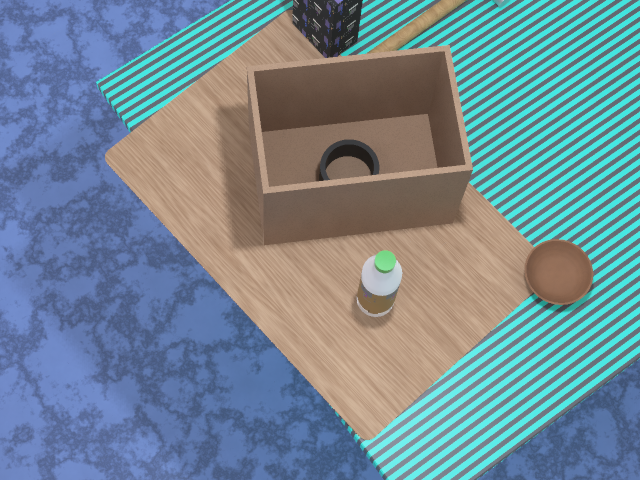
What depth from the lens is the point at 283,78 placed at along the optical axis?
76.64 inches

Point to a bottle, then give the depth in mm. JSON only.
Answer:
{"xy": [379, 284], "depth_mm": 1891}

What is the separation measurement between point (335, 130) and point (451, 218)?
0.239 meters

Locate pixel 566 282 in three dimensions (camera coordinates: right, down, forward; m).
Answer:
(0.383, 0.066, 2.049)

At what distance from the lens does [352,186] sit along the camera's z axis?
1.869 m

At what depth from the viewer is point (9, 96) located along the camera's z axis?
296.8 cm

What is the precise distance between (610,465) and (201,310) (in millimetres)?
917

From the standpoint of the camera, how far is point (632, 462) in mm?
2741

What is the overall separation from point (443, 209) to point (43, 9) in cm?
140.9

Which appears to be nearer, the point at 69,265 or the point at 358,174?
the point at 358,174

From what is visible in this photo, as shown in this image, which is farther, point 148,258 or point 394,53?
point 148,258

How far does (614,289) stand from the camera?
2.055 meters

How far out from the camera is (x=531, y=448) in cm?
274.3

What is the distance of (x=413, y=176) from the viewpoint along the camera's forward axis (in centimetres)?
186.5

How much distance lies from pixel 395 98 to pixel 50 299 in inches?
42.44

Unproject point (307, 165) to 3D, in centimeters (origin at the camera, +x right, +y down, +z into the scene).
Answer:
(-2.0, -11.9, 210.0)

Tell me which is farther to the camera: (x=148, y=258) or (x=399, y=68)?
(x=148, y=258)

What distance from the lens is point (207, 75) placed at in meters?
2.150
